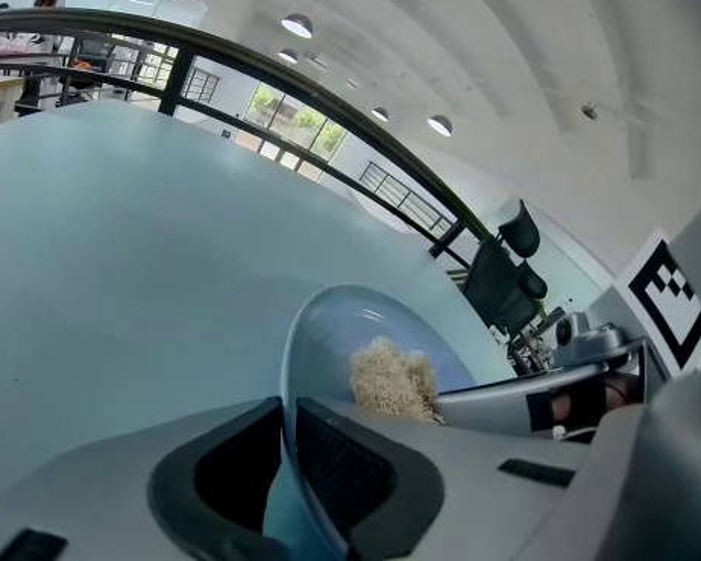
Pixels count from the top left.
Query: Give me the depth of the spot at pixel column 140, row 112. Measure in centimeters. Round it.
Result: ~31 cm
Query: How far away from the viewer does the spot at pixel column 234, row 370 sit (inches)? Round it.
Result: ~4 in
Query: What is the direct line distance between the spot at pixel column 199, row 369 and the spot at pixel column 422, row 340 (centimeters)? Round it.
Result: ~24 cm
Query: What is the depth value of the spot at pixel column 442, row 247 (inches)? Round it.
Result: ~50 in
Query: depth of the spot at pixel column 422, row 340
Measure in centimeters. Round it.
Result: ~27 cm
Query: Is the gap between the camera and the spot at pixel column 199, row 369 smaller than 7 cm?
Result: no
